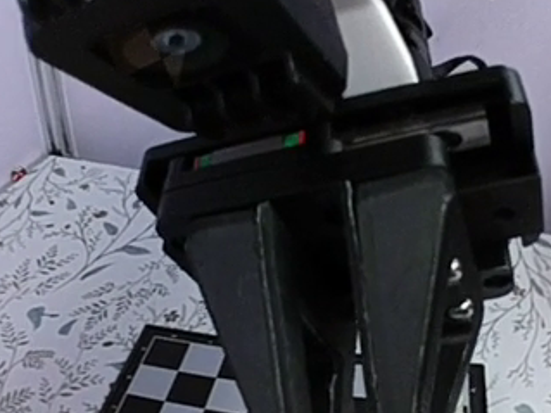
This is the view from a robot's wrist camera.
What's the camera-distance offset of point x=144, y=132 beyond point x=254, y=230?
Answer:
Roughly 66.7 cm.
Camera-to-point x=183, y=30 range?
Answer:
It's 7.5 cm away.
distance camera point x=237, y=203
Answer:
Approximately 13.2 cm.
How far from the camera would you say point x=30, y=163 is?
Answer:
80.9 cm from the camera.
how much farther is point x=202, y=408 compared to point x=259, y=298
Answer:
29.6 cm, approximately.
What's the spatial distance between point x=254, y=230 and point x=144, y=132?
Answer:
Roughly 69.8 cm in a straight line.
